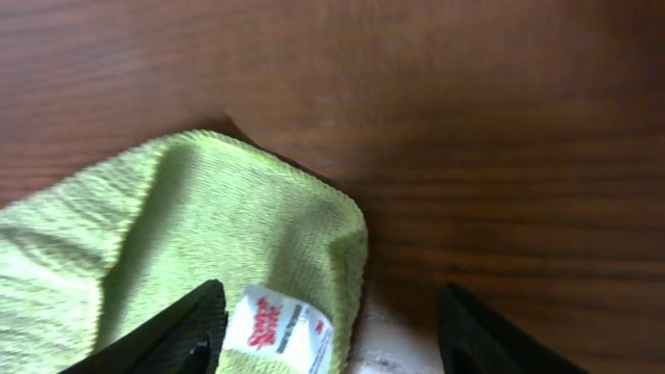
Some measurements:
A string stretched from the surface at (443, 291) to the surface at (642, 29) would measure three inches.
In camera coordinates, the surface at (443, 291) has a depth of four inches.
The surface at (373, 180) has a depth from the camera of four inches.
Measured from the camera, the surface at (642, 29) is three inches away.
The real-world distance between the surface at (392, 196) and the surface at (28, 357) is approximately six inches.
